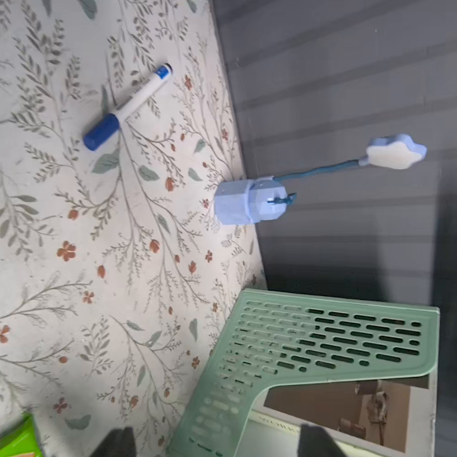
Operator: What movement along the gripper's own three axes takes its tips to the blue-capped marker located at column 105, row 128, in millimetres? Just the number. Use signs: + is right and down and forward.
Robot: (-98, -70, +243)
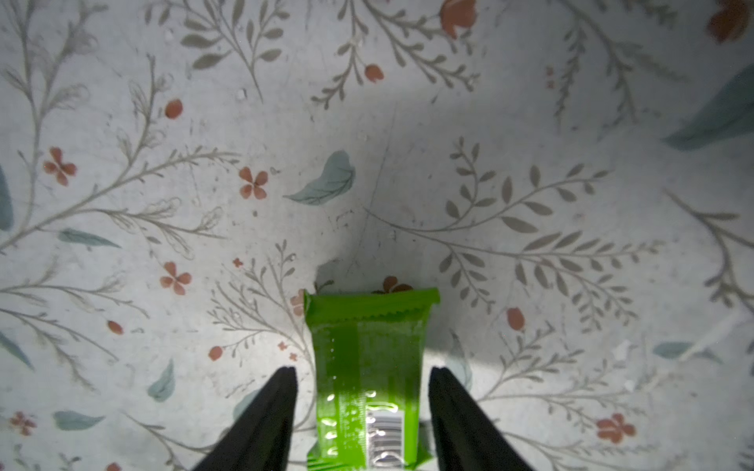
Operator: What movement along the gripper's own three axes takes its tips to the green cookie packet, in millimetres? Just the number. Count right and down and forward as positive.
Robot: (+0, -22, +2)
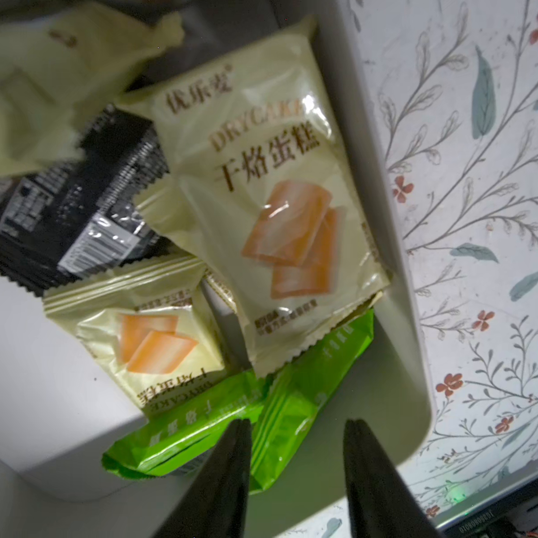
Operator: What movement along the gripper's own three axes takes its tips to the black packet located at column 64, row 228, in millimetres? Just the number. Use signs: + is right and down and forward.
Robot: (-77, -54, +28)
